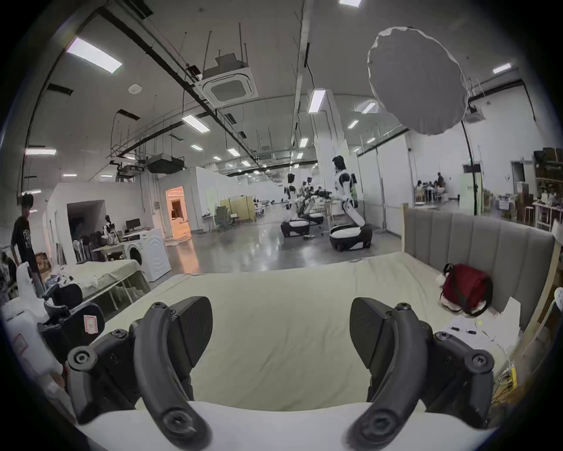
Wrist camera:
true distance point 157,299 to point 283,250: 2.6 metres.
depth to point 283,250: 3.3 metres.
closer to camera (point 165,248 vs point 412,221): Point 412,221.
point 240,241 z-depth: 4.5 metres.
which nearer point 318,210 or point 157,299: Point 157,299.
